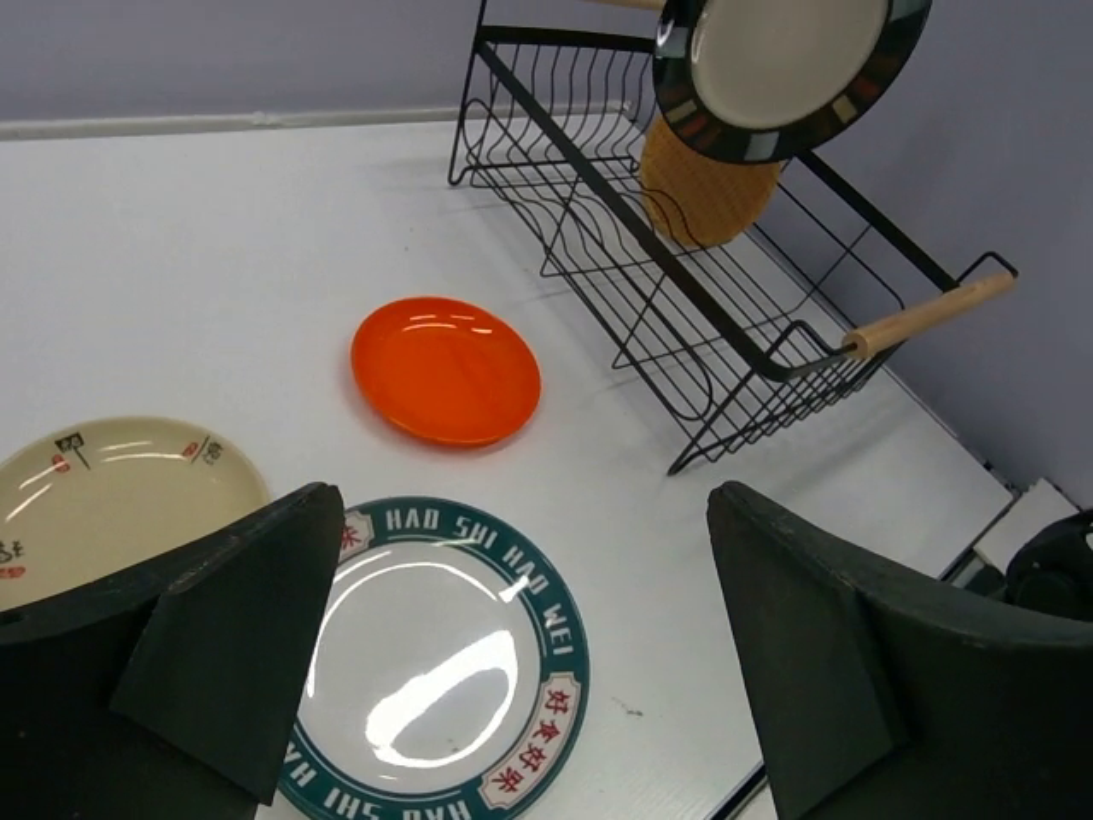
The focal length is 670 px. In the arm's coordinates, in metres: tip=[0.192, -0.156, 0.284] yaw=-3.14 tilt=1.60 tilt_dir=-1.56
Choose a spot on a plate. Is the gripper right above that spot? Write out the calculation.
Plate: at (446, 701)
Where the gripper would land: (373, 774)
Error right in the image ≈ 0.035 m
Error up in the image ≈ 0.042 m
Image right, in the arm's axes = (cos(yaw), sin(yaw)) = (cos(-3.14), sin(-3.14)) = (-1.000, -0.002)
Image up, in the arm's axes = (-sin(yaw), cos(yaw)) = (0.002, -1.000)
Move = error right * image right + error up * image up = 0.035 * (-1.000, -0.002) + 0.042 * (0.002, -1.000) = (-0.035, -0.042) m
Target = tip + move = (0.192, -0.156) + (-0.035, -0.042) = (0.157, -0.198) m
Distance to move = sqrt((-0.035)^2 + (-0.042)^2) = 0.055 m
Lined up (within 0.02 m)? 0.055 >= 0.02, so no
